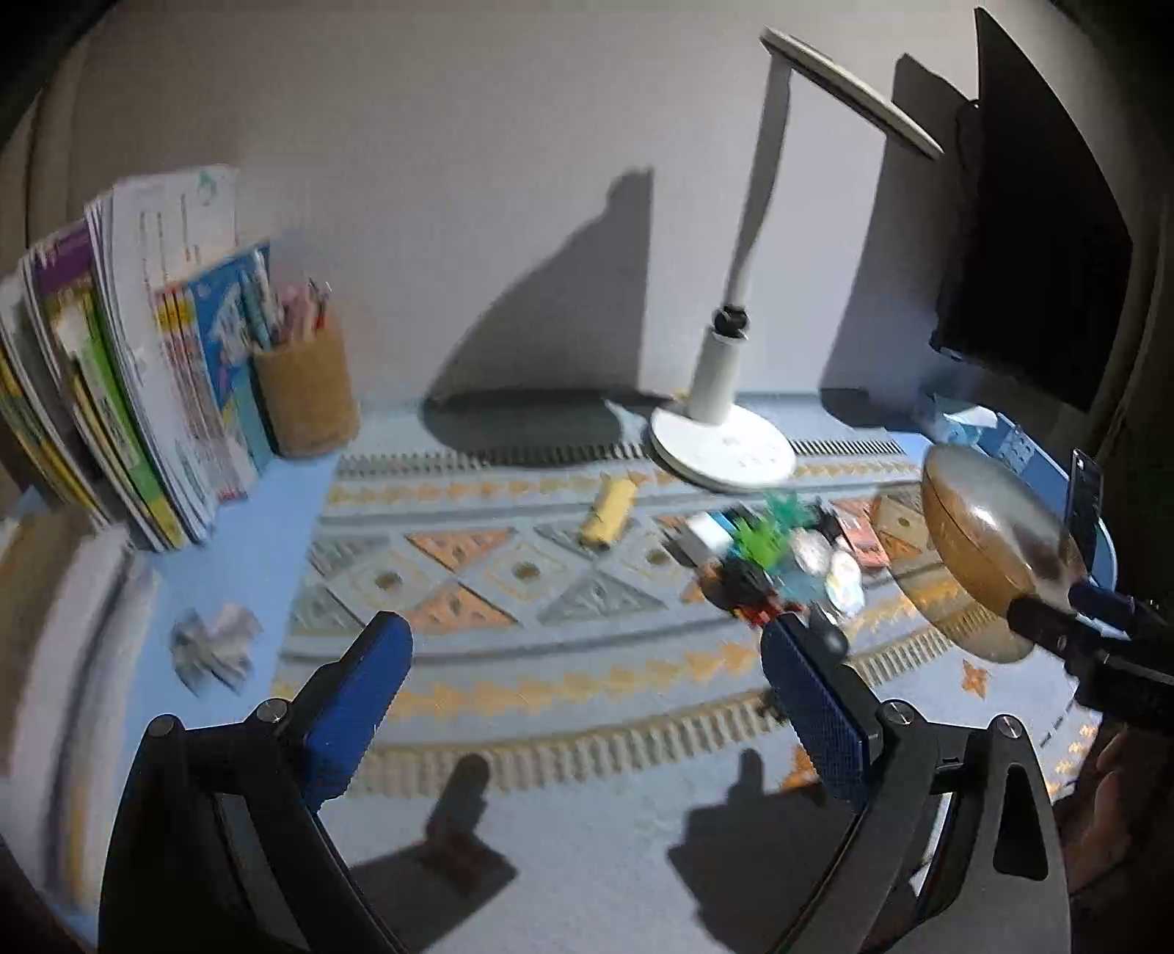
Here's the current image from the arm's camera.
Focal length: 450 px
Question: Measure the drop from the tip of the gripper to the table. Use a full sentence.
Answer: To bring its tips level with the table, the hand must descend 5.6in.

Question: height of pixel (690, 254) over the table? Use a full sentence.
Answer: Measured up from the table, pixel (690, 254) is at 7.2in.

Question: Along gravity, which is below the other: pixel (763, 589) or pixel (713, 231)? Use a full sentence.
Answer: Of pixel (763, 589) and pixel (713, 231), pixel (763, 589) is lower.

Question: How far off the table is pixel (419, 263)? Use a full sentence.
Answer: Relative to the table, the height of pixel (419, 263) is 6.4in.

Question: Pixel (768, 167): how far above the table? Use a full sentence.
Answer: Relative to the table, the height of pixel (768, 167) is 11.6in.

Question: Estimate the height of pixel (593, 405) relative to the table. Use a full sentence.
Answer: Measured up from the table, pixel (593, 405) is at 0.0in.

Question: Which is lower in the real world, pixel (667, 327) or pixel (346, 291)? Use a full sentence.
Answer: The one that's lower is pixel (667, 327).

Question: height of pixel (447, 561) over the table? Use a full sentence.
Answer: Relative to the table, the height of pixel (447, 561) is 0.0in.

